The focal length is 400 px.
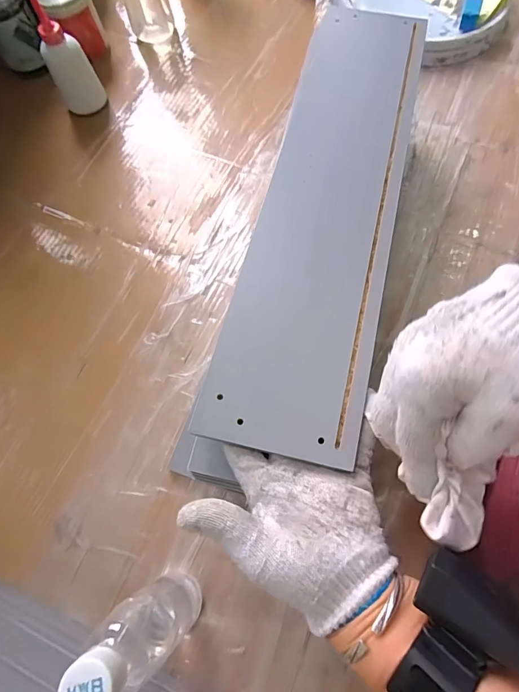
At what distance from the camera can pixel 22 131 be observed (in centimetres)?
72.4

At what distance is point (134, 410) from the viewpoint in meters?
0.486

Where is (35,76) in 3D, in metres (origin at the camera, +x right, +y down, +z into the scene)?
(-0.377, -0.456, 0.711)

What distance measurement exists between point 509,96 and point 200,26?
0.581m

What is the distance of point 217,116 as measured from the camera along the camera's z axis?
0.665 metres

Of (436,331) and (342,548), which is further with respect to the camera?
(342,548)

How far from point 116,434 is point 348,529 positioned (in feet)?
1.026

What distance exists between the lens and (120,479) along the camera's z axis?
460 millimetres

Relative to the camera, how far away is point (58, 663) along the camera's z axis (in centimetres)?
33.0

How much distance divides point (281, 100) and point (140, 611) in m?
0.719

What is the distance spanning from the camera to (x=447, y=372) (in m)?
0.202

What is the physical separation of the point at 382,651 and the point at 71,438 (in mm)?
399

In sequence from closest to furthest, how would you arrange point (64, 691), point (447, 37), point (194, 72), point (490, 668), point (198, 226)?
1. point (490, 668)
2. point (64, 691)
3. point (198, 226)
4. point (447, 37)
5. point (194, 72)

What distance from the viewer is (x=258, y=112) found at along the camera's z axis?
65.8cm

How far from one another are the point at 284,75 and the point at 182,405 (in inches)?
23.61

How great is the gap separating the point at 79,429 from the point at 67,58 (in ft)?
1.771

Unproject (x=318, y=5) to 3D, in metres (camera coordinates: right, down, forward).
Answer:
(0.117, -0.664, 0.777)

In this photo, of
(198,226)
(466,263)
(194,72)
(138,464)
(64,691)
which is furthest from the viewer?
(194,72)

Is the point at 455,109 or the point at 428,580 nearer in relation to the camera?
the point at 428,580

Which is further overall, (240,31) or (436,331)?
(240,31)

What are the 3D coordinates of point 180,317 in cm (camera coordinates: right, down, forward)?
(-10.1, -3.6, 52.4)

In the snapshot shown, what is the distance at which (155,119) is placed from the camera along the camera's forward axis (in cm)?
66.6

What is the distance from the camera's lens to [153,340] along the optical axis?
51.5 cm
